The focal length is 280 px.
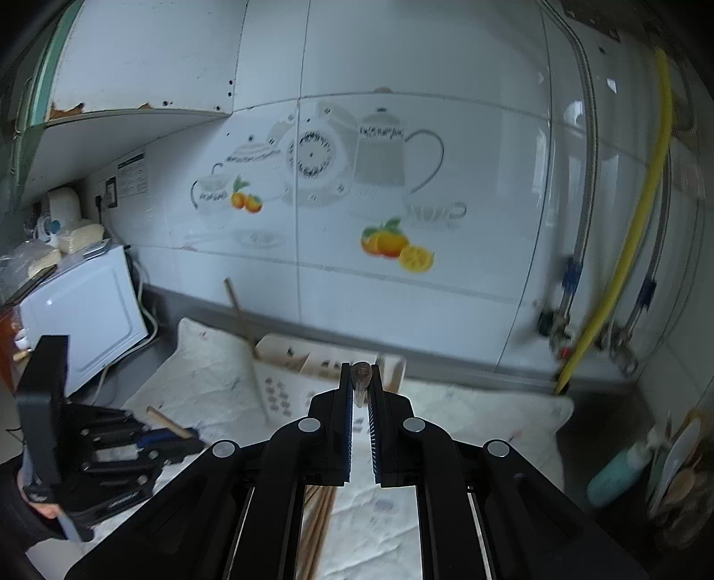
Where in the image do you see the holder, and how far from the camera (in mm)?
(285,388), 329 mm

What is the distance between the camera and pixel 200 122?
333 millimetres

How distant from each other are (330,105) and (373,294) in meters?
0.270

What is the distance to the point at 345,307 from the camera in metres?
0.415

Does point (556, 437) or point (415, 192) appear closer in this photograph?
point (415, 192)

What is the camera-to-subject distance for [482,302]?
34.4 cm

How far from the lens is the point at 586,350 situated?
1.006ft

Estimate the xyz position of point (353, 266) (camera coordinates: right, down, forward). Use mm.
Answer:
(-4, -52, 380)

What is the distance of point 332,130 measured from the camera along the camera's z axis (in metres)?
0.303

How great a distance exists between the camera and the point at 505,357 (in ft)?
1.199

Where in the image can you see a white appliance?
(85, 312)

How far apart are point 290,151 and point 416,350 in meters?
0.345

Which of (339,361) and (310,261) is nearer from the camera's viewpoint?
(339,361)

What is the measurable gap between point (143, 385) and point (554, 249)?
734 mm

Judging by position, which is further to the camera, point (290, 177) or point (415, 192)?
point (290, 177)

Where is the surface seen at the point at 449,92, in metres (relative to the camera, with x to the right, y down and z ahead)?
(0.110, -0.250, 0.239)

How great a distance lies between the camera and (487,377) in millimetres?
360

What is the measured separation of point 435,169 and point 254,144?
0.858 ft

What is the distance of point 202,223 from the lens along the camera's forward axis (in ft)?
1.414
